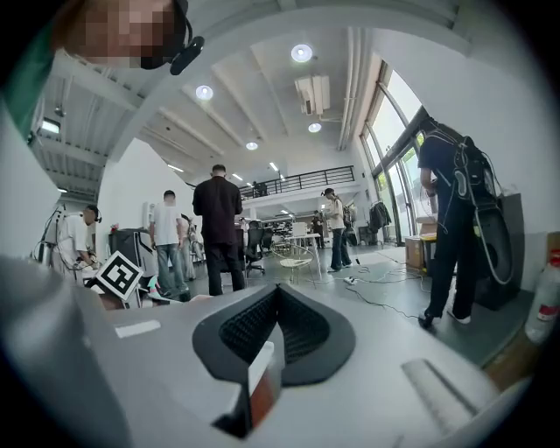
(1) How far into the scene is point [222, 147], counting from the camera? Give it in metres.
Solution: 6.263 m.
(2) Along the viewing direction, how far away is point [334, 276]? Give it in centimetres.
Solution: 201.3 cm.
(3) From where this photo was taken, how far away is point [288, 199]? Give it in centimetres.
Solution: 600.7 cm.
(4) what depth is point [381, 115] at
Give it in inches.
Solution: 110.4 in.
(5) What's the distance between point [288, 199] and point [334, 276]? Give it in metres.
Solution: 4.448 m.
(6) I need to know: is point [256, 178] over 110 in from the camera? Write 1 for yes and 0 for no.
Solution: 1
